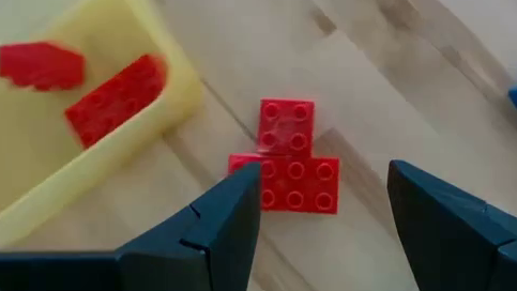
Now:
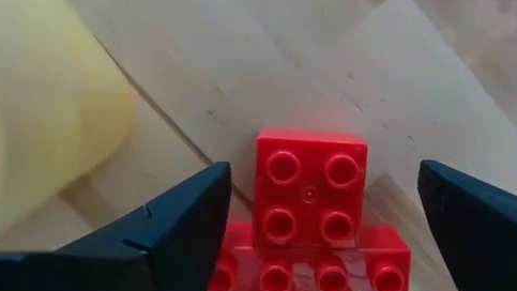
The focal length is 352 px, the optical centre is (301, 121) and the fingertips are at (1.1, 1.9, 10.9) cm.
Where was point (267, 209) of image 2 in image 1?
[262, 132]
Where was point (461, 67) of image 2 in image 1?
[372, 69]
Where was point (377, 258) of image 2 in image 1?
[319, 159]
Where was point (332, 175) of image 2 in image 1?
[296, 114]
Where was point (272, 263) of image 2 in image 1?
[265, 160]
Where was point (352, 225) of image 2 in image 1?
[305, 139]
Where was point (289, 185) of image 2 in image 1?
[274, 119]
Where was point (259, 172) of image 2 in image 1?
[260, 115]
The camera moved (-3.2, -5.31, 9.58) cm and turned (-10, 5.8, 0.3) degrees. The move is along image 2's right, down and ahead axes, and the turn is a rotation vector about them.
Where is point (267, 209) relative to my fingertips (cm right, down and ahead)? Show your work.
In image 1: (262, 132)
Lens distortion: small
Corrected for the turn = (262, 132) rotated by (10, -5.8, -0.3) degrees = (225, 70)
Disparity in y = 70 - 209 = -139 px
Pixels from centre = 70 - 121 = -51 px
Depth = (focal length × move down - pixels from centre × move ahead) / disparity = (352 × (-5.31) - (-51) × 9.58) / (-139) = (-1869.12 - (-488.58)) / (-139) = -1380.54 / (-139) = 9.9 cm
Right of the camera = (x - centre x) × depth / focal length = (267 - 301) × 9.9 / 352 = -1.0 cm
Down from the camera = (y - centre y) × depth / focal length = (209 - 121) × 9.9 / 352 = 2.5 cm
Offset = (right, down, depth) - fingertips = (-1.0, 2.5, 9.9) - (1.1, 1.9, 10.9) = (-2.1, 0.6, -1.0) cm
Is that point where the fingertips would close? maybe
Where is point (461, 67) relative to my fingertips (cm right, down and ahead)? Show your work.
In image 1: (372, 69)
Lens distortion: small
Corrected for the turn = (372, 69) rotated by (10, -5.8, -0.3) degrees = (337, 5)
Disparity in x = 337 - 461 = -124 px
Pixels from centre = 337 - 301 = 36 px
Depth = (focal length × move right - pixels from centre × move ahead) / disparity = (352 × (-3.2) - 36 × 9.58) / (-124) = (-1126.4 - 344.88) / (-124) = -1471.28 / (-124) = 11.9 cm
Right of the camera = (x - centre x) × depth / focal length = (461 - 301) × 11.9 / 352 = 5.4 cm
Down from the camera = (y - centre y) × depth / focal length = (67 - 121) × 11.9 / 352 = -1.8 cm
Offset = (right, down, depth) - fingertips = (5.4, -1.8, 11.9) - (1.1, 1.9, 10.9) = (4.3, -3.7, 1.0) cm
Is that point where the fingertips would close? no
